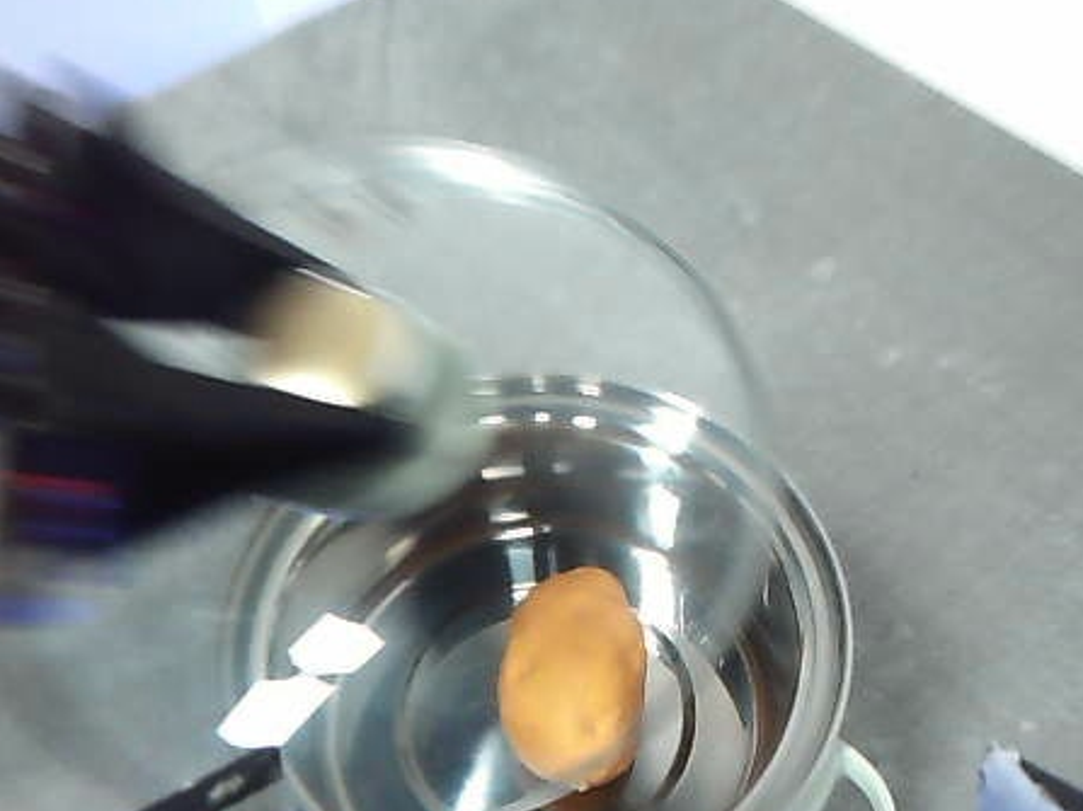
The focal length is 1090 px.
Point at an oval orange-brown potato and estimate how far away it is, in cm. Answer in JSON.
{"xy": [572, 669], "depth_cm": 43.1}
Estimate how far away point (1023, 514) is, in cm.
60.5
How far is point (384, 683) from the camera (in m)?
0.498
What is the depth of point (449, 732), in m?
0.496
